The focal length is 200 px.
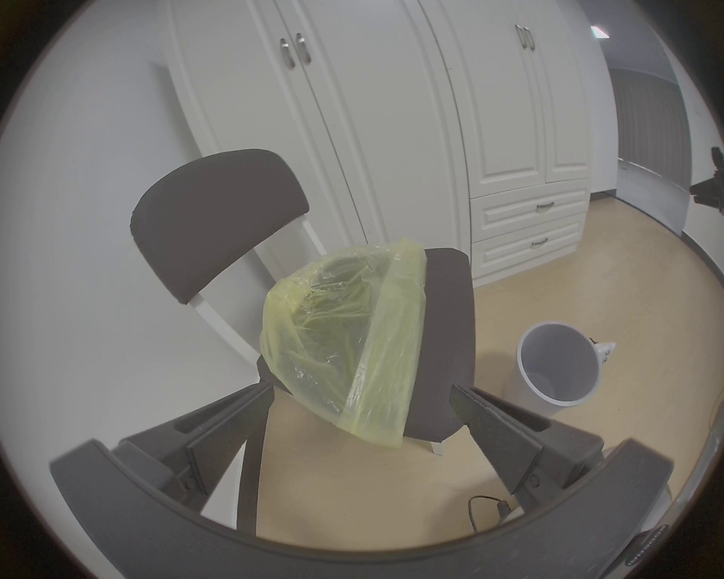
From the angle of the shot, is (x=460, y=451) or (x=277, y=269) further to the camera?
(x=277, y=269)

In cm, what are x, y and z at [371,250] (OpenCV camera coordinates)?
(2.2, -9.0, 43.4)

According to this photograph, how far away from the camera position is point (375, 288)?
33.0 centimetres

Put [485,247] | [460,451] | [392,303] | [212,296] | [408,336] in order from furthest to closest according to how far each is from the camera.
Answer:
[485,247], [212,296], [460,451], [392,303], [408,336]

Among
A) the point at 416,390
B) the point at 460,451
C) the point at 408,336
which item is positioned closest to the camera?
the point at 416,390

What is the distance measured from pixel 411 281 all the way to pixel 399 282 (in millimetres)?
21

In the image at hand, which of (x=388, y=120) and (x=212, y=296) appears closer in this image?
(x=388, y=120)

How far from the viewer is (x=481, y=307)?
0.780 meters

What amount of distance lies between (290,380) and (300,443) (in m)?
0.567

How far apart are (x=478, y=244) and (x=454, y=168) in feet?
1.061

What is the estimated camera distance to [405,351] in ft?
0.771

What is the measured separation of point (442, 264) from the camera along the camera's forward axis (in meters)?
0.381

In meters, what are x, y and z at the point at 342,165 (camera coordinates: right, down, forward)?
(-0.058, -0.373, 0.523)

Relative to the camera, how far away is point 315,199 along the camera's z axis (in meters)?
0.579

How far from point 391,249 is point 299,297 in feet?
0.732

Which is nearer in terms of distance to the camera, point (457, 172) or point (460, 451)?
point (460, 451)

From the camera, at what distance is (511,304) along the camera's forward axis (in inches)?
28.72

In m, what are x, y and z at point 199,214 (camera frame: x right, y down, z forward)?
(-0.274, -0.128, 0.258)

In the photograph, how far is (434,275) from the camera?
362 mm

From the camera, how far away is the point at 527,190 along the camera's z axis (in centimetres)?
57.4

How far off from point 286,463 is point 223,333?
0.574 m

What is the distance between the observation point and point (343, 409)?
192 millimetres

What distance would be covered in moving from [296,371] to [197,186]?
13.81 inches
